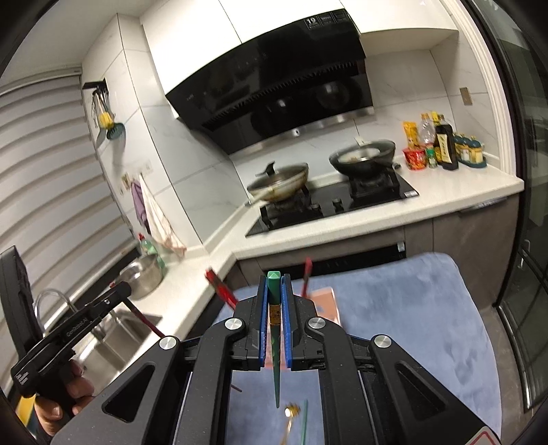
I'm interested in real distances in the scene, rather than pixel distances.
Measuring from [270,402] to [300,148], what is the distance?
1.19 meters

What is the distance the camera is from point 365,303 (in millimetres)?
452

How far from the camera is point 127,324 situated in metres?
0.70

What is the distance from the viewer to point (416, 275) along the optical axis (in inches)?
17.36

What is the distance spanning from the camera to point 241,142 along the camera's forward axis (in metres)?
1.14

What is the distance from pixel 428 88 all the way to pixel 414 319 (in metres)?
1.24

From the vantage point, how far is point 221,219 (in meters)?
1.09

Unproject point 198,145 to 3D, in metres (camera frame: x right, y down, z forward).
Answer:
(-0.412, -0.451, 1.021)

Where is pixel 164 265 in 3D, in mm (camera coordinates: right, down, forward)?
(-607, 195, 1040)

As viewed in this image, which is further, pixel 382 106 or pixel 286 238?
pixel 382 106

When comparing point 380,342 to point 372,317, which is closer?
point 380,342

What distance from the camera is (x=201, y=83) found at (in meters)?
0.74

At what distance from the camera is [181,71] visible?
0.71 metres

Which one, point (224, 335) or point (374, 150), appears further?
point (374, 150)

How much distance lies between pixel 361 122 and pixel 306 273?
3.394 feet

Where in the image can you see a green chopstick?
(275, 359)

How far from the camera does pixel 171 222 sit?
2.985 feet

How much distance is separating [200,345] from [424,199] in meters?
0.81
